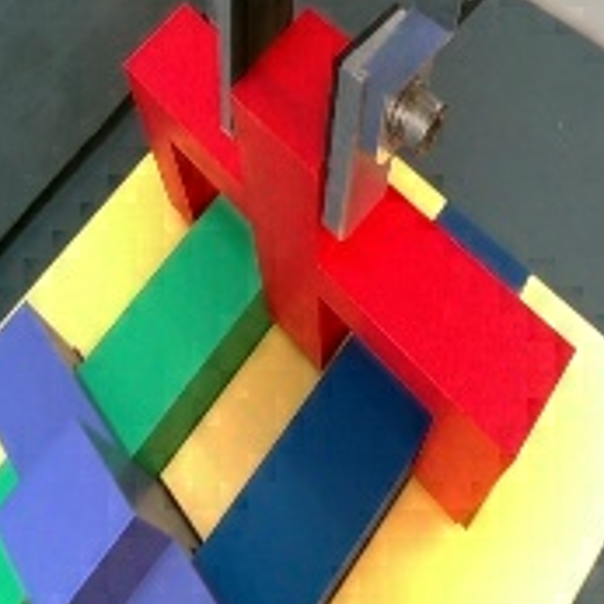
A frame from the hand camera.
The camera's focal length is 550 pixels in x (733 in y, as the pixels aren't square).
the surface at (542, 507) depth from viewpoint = 205 millimeters
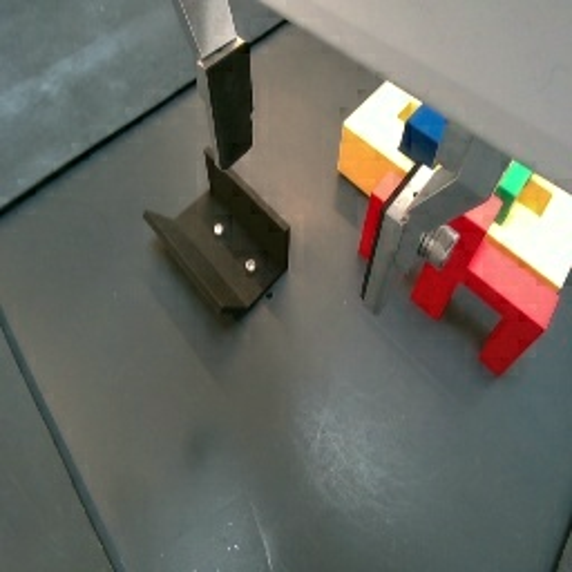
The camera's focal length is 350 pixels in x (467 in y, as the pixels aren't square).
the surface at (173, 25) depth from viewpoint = 474 millimeters
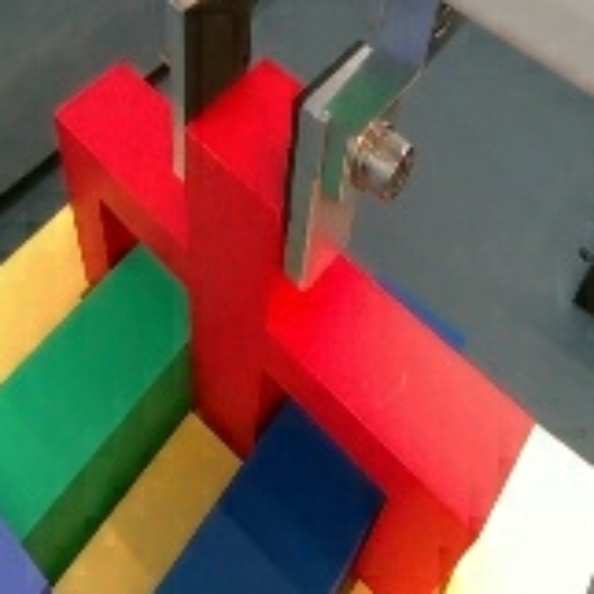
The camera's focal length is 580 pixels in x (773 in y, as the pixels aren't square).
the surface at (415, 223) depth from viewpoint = 352 millimeters
